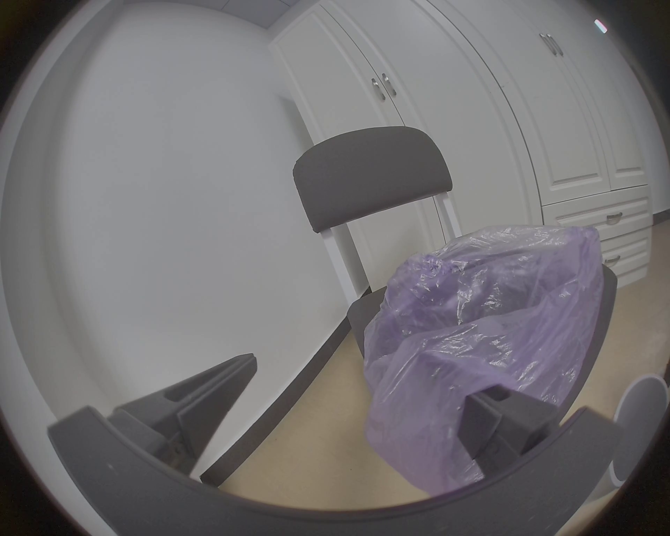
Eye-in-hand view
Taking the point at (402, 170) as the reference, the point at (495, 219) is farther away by 0.132 meters.
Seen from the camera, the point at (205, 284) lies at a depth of 0.511 meters.
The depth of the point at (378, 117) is 0.564 meters.
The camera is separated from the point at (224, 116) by 0.609 meters.
